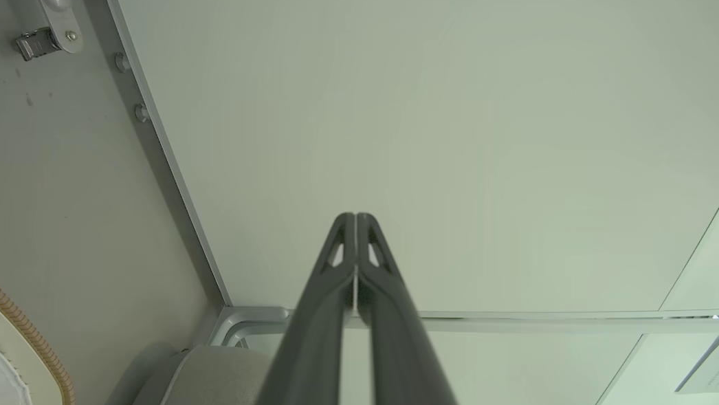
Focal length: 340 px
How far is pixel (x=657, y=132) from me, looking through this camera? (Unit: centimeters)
57.5 cm.
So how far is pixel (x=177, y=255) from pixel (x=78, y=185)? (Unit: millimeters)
308 mm.
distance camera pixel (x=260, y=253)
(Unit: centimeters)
79.3 cm.
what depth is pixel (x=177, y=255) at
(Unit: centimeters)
79.3 cm.
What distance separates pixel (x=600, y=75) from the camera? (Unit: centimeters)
53.8 cm.
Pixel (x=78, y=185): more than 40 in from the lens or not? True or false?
False.
